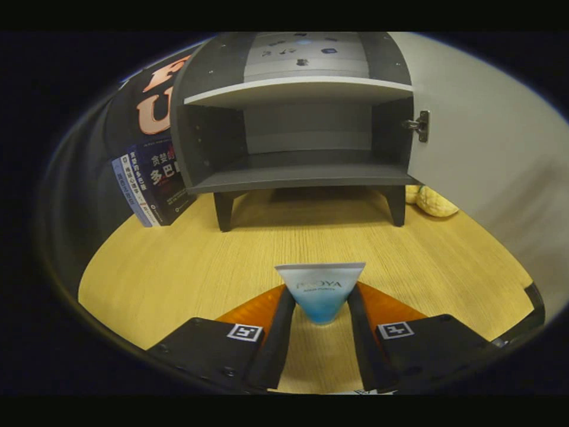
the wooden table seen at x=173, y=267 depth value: 25.9 centimetres.
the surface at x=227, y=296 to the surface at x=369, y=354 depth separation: 14.9 centimetres.
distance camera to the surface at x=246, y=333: 7.4 centimetres.
